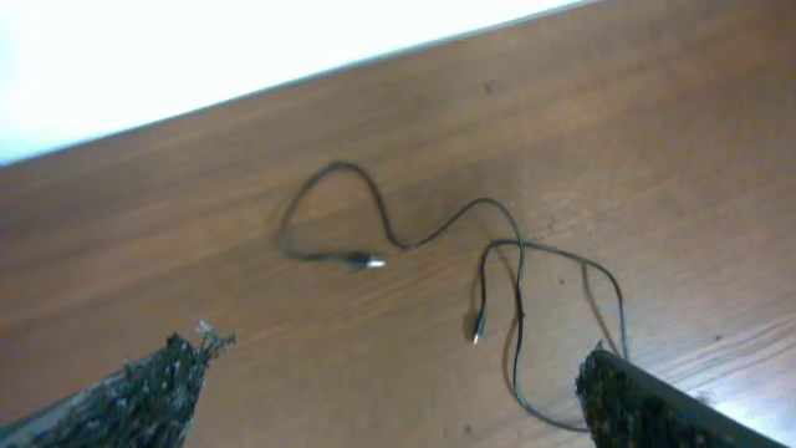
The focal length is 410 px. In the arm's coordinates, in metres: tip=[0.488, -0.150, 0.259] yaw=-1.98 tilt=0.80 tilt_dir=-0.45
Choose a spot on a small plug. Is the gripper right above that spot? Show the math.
Small plug: at (363, 260)
Where the gripper would land: (383, 367)
Gap right in the picture ≈ -0.020 m
Gap up in the picture ≈ 0.092 m
Picture right, in the arm's axes = (cos(yaw), sin(yaw)) = (cos(-1.98), sin(-1.98)) = (-0.398, -0.917)
Picture up, in the arm's axes = (-sin(yaw), cos(yaw)) = (0.917, -0.398)
Move = gap right · picture right + gap up · picture up = -0.020 · (-0.398, -0.917) + 0.092 · (0.917, -0.398) = (0.092, -0.018) m
Target = tip + move = (0.488, -0.150) + (0.092, -0.018) = (0.580, -0.168) m
Length of the move = √(0.092² + (-0.018)²) = 0.094 m
Lined up (within 0.02 m)? 0.094 ≥ 0.02, so no
